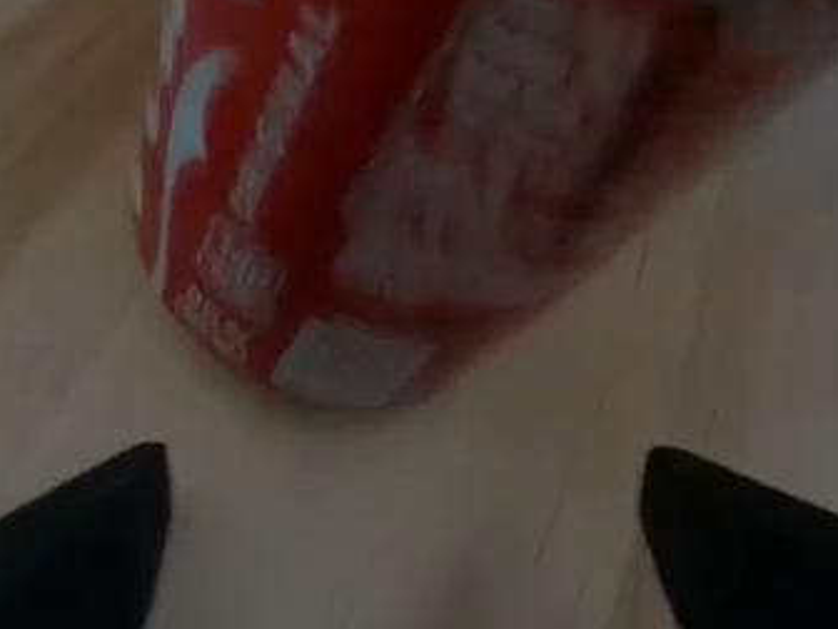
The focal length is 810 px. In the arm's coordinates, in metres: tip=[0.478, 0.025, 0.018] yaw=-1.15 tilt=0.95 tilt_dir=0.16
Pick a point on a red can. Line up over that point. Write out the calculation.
Red can: pixel (465, 66)
Where the gripper would land: (380, 517)
Error right in the picture ≈ -0.019 m (measured parallel to the ground, though from here the point appears right of the landing spot)
Error up in the picture ≈ 0.015 m
Picture right, in the arm's axes = (cos(yaw), sin(yaw)) = (cos(-1.15), sin(-1.15)) = (0.408, -0.913)
Picture up, in the arm's axes = (-sin(yaw), cos(yaw)) = (0.913, 0.408)
Move = error right * picture right + error up * picture up = -0.019 * (0.408, -0.913) + 0.015 * (0.913, 0.408) = (0.006, 0.023) m
New position = tip + move = (0.478, 0.025) + (0.006, 0.023) = (0.484, 0.048) m
Distance to move = sqrt(0.006^2 + 0.023^2) = 0.024 m
Already lined up (within 0.02 m)? 0.024 >= 0.02, so no
